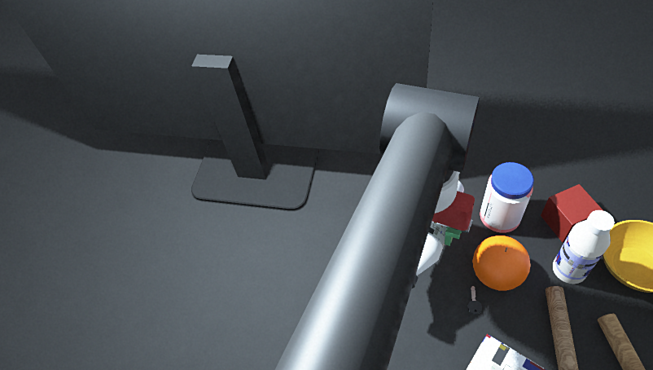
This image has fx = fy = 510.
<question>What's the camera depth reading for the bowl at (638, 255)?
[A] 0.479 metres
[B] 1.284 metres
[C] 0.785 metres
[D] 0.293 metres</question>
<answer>[C] 0.785 metres</answer>
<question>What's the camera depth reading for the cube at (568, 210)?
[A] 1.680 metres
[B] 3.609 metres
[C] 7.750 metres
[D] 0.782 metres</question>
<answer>[D] 0.782 metres</answer>
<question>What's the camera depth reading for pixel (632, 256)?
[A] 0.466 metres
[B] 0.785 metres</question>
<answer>[B] 0.785 metres</answer>
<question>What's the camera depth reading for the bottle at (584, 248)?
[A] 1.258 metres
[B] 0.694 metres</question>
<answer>[B] 0.694 metres</answer>
